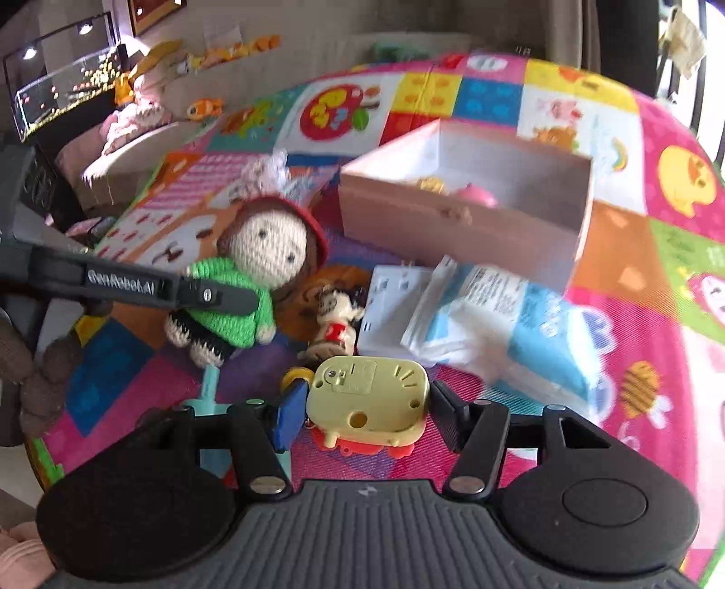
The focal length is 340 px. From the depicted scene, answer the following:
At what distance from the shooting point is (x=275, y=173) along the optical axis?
363 millimetres

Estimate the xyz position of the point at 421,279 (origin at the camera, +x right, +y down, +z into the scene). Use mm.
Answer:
(38, -19, 237)

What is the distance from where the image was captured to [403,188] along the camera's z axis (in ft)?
0.797

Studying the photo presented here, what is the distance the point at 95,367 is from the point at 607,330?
42.5cm

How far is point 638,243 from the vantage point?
280mm

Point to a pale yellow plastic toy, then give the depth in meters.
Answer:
(369,399), 0.120 meters

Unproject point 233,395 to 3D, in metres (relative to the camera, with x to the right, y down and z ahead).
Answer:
(-0.087, 0.058, 0.203)

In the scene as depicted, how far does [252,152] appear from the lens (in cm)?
55.3

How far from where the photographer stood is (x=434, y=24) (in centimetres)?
89.3

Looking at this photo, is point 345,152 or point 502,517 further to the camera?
point 345,152

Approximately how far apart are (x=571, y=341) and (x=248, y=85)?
166.2 cm

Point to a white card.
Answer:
(390,308)

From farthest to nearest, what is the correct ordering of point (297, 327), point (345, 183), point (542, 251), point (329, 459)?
point (345, 183) → point (297, 327) → point (542, 251) → point (329, 459)

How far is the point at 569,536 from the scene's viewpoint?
3.9cm

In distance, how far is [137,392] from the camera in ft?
0.676

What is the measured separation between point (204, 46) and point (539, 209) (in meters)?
2.086

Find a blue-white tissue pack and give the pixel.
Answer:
[512, 317]

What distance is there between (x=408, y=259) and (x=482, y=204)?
3.50 inches

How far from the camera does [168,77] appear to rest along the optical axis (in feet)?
4.597

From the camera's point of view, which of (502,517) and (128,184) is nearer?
(502,517)
